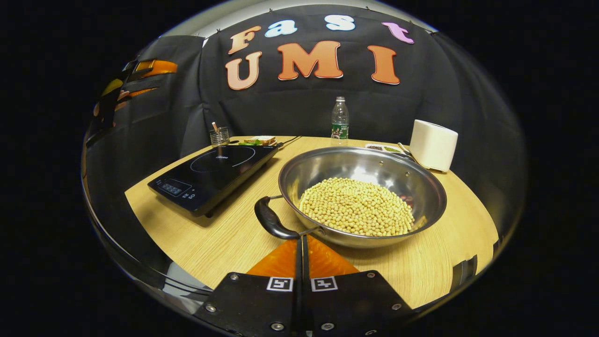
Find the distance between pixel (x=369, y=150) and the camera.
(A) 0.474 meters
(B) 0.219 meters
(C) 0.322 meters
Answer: C
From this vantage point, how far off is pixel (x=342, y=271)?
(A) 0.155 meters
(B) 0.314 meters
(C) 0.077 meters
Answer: C
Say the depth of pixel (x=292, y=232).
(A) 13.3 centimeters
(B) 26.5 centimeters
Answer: A
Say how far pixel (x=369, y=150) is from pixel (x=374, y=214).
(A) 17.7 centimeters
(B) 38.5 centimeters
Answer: A
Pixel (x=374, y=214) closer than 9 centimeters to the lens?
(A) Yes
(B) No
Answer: B
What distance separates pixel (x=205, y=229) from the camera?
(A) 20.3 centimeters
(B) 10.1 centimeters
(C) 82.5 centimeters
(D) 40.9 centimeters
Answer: A
